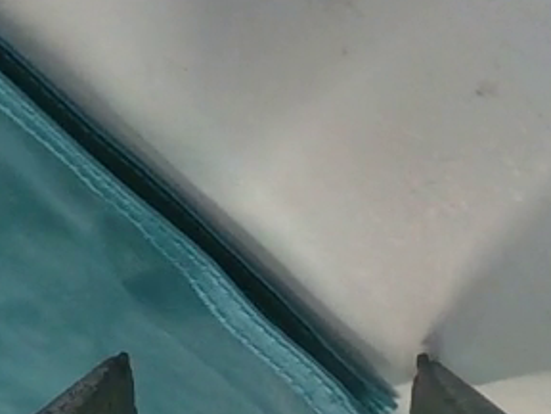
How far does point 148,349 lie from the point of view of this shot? Approximately 18.5 cm.
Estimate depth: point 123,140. That's 14.4 cm.
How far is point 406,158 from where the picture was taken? Somewhere near 11.8 cm.
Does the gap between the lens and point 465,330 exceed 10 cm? Yes
